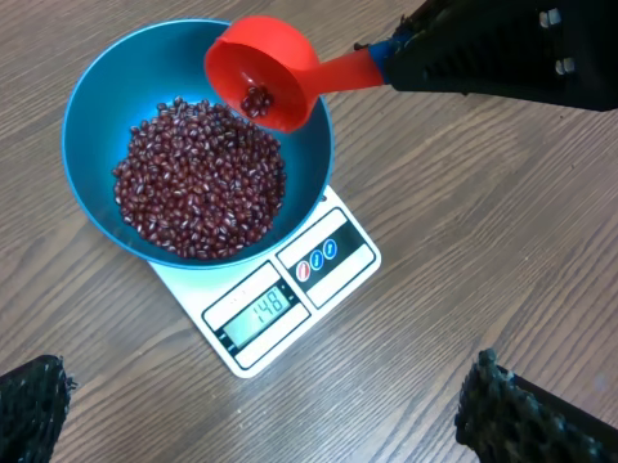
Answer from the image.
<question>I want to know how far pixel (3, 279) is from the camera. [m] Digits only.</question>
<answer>0.302</answer>
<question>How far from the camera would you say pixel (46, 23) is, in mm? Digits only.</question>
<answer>359</answer>
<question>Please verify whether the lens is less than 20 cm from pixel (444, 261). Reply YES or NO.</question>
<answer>NO</answer>
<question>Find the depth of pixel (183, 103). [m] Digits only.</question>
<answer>0.317</answer>
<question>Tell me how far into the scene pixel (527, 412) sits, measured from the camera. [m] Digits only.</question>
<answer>0.079</answer>
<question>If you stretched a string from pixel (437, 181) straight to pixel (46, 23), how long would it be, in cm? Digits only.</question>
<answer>38.6</answer>
